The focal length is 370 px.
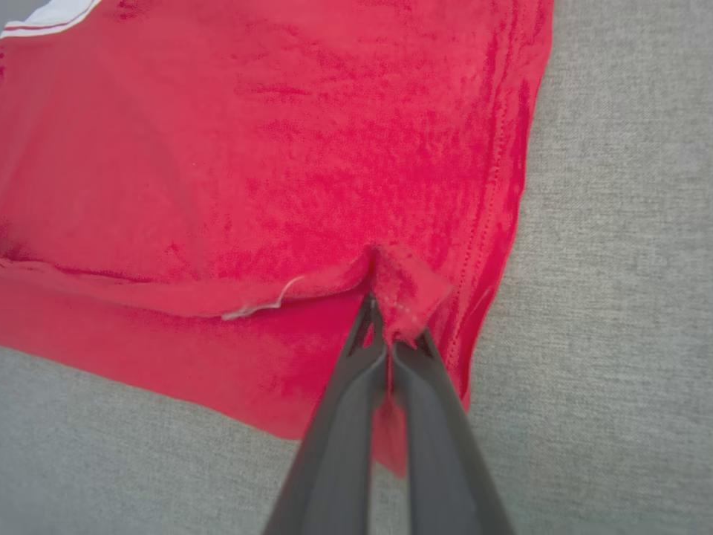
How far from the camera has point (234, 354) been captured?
0.172 m

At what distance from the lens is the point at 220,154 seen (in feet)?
0.631

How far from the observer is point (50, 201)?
236mm

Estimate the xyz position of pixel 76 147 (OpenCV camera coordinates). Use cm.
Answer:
(-18.1, -7.8, 23.8)

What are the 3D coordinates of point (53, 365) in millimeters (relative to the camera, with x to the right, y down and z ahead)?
(-180, 59, 220)

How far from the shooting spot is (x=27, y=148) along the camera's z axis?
0.260 m

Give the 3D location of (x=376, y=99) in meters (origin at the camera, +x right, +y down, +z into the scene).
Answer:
(0.010, -0.079, 0.170)

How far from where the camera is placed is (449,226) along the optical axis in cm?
14.6

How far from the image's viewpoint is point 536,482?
0.416 ft

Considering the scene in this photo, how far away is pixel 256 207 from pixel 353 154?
53 mm

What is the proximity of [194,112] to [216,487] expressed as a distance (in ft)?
0.636

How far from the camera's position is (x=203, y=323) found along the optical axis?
18.0 cm

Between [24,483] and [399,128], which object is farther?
[24,483]

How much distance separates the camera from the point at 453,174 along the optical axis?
0.150m

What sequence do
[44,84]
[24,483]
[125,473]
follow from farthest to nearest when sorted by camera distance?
[44,84] → [24,483] → [125,473]

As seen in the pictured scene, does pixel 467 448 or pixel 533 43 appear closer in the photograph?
pixel 467 448

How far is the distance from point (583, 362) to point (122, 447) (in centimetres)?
22.6

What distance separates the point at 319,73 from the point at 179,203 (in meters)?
0.099

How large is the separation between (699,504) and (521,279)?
93 mm

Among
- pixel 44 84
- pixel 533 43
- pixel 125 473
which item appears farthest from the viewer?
pixel 44 84

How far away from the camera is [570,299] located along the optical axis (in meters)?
0.131

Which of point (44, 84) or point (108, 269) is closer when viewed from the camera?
point (108, 269)

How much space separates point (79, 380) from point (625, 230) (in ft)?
0.923
